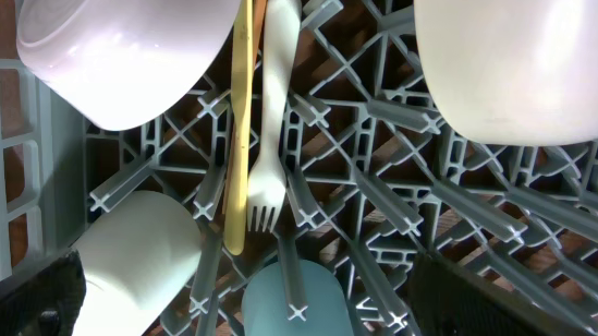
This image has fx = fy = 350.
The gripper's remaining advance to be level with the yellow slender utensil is 5 inches.
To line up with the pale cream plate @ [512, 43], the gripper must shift right.
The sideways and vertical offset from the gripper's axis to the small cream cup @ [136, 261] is 2 inches left and 3 inches down.
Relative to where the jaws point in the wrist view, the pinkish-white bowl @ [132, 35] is 2 inches up.
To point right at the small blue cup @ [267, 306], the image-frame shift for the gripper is down.
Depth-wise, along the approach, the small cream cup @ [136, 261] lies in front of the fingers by 3 inches.
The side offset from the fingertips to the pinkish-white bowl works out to 2 inches left.
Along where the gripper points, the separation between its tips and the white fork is 6 inches.
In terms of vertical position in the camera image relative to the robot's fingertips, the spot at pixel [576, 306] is further down.
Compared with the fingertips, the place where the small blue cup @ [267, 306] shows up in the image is lower.
